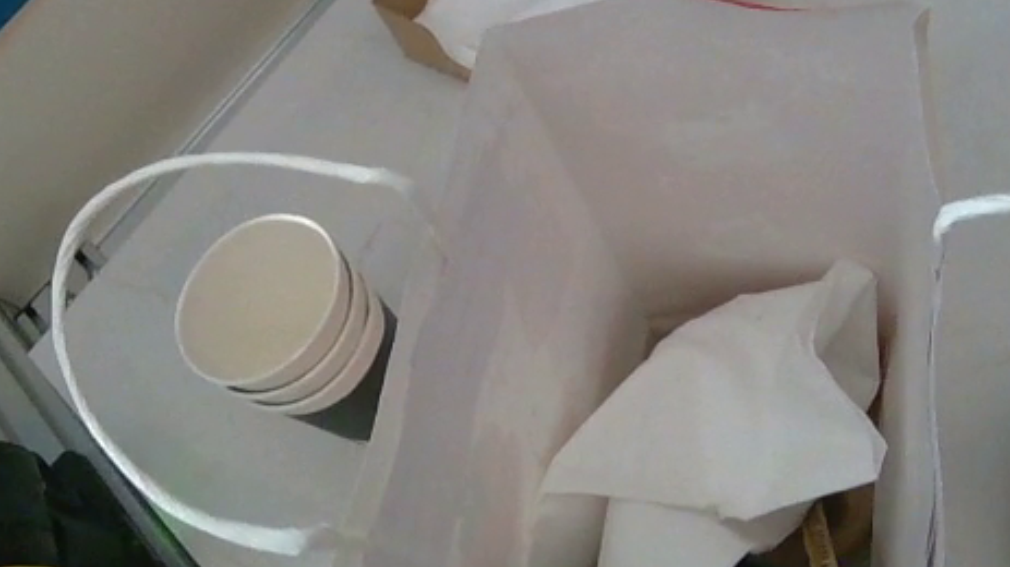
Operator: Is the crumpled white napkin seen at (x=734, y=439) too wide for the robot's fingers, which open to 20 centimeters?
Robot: no
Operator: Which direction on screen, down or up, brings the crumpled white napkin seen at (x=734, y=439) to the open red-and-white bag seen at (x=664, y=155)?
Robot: up
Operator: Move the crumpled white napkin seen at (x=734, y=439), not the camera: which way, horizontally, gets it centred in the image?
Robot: left
